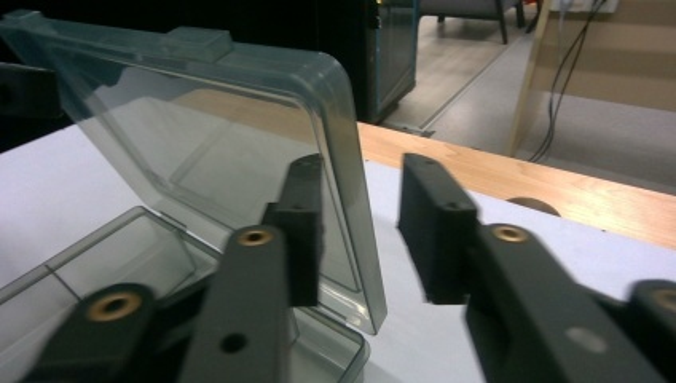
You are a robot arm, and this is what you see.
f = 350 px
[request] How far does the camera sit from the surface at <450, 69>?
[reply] 2.416 m.
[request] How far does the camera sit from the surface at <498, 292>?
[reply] 0.063 m.
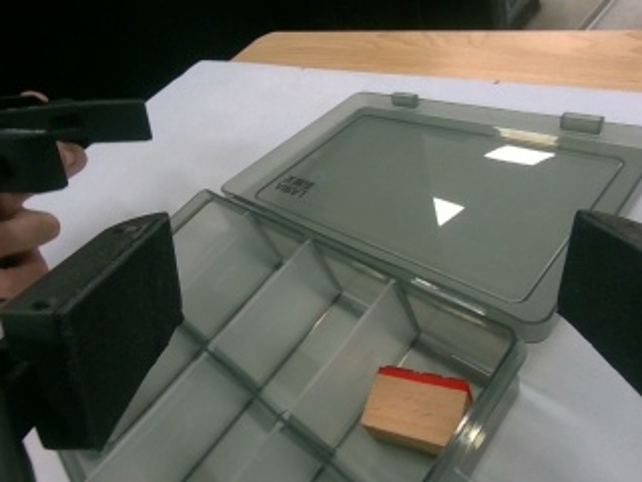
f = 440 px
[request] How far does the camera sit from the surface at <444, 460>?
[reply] 0.117 m.
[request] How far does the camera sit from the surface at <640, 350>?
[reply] 0.068 m.
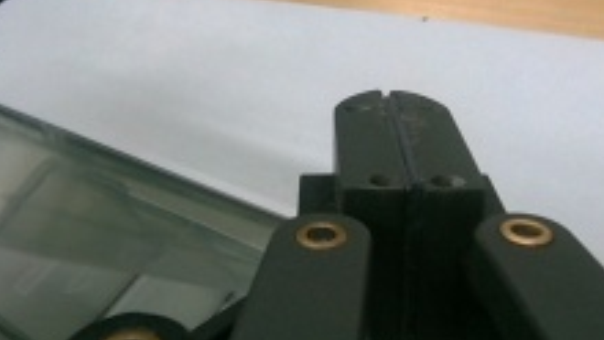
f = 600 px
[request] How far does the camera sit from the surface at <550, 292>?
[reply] 0.061 m.
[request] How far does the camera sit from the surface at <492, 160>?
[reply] 0.247 m.
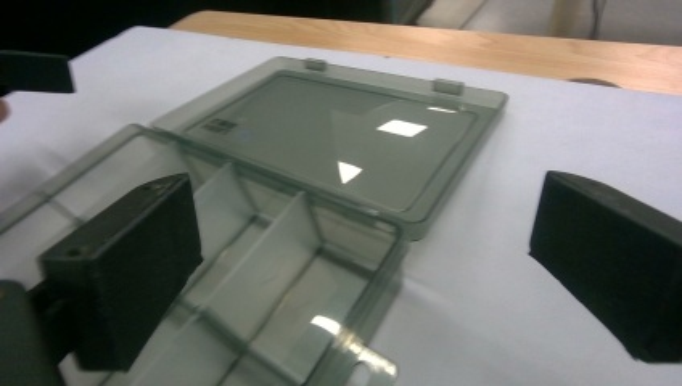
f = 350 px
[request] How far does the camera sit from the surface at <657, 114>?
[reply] 0.202 m.
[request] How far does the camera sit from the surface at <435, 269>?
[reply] 0.165 m.
